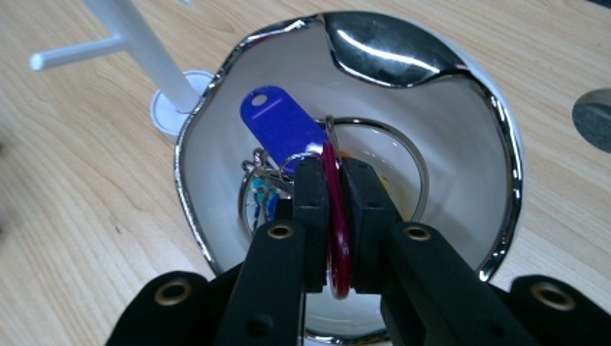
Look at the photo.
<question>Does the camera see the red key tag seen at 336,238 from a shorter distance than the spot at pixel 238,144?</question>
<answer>yes</answer>
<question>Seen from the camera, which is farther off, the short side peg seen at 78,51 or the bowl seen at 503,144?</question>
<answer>the short side peg</answer>
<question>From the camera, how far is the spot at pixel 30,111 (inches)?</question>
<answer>10.9in</answer>
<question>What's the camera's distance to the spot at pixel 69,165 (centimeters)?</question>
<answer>24.9cm</answer>
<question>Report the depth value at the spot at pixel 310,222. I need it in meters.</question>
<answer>0.079m</answer>
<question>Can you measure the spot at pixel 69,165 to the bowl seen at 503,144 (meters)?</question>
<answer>0.293m</answer>
